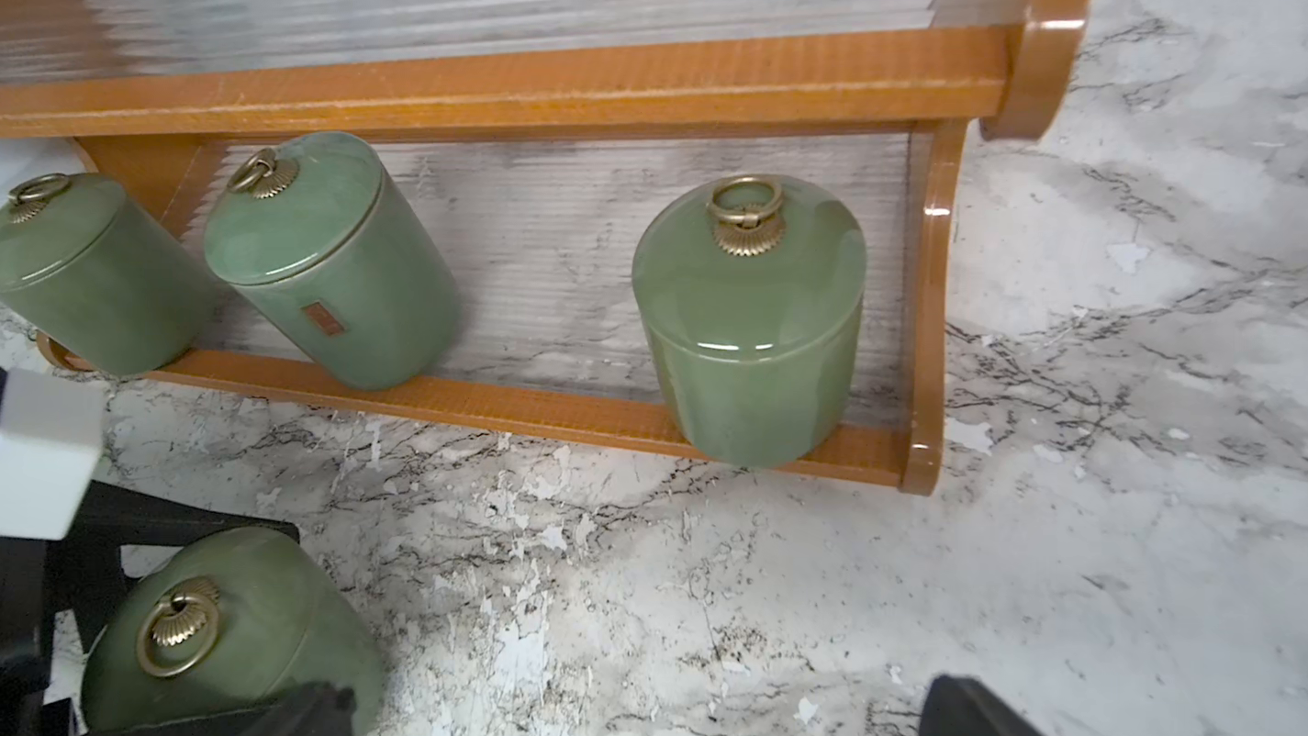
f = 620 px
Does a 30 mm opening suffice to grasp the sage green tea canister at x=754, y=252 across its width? no
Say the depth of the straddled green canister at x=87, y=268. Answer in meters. About 0.291 m from the camera.
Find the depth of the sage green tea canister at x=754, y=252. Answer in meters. Around 0.189 m.
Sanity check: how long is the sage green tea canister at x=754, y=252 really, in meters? Probably 0.098 m.
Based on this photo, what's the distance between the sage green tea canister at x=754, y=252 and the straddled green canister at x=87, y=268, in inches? Roughly 12.2 in.
